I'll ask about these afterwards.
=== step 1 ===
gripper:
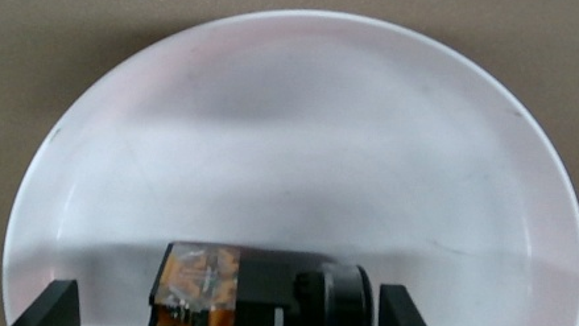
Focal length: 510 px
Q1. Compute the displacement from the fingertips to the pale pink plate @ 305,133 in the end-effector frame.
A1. In the tool frame, the pale pink plate @ 305,133 is offset from the fingertips by 0.9 in right, 2.0 in up and 0.4 in forward.

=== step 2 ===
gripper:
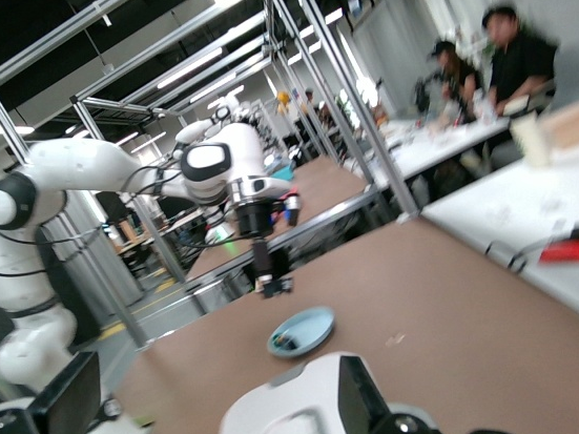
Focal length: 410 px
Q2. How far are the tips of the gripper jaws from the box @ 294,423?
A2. Distance from the claw tips to the box @ 294,423 is estimated at 15.1 in.

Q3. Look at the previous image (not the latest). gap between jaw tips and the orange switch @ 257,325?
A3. The straight-line distance between the gripper tips and the orange switch @ 257,325 is 0.8 in.

